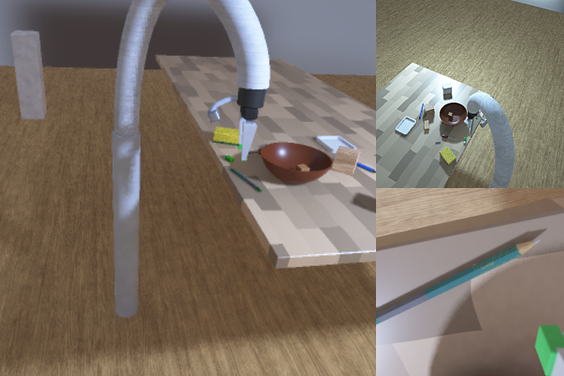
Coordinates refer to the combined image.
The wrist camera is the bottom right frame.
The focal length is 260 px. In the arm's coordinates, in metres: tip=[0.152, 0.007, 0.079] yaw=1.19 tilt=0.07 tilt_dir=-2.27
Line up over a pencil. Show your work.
Pencil: pixel (450, 282)
Where the gripper would land: (461, 273)
Offset right in the image ≈ -0.007 m
Offset up in the image ≈ -0.006 m
Image right, in the arm's axes = (cos(yaw), sin(yaw)) = (cos(1.19), sin(1.19)) = (0.372, 0.928)
Image up, in the arm's axes = (-sin(yaw), cos(yaw)) = (-0.928, 0.372)
Move = offset right * image right + offset up * image up = -0.007 * (0.372, 0.928) + (-0.006) * (-0.928, 0.372) = (0.003, -0.009) m
Target = tip + move = (0.152, 0.007) + (0.003, -0.009) = (0.155, -0.002) m
Distance to move = sqrt(0.003^2 + (-0.009)^2) = 0.009 m
Lined up to begin with (within 0.02 m)? 0.009 < 0.02, so yes
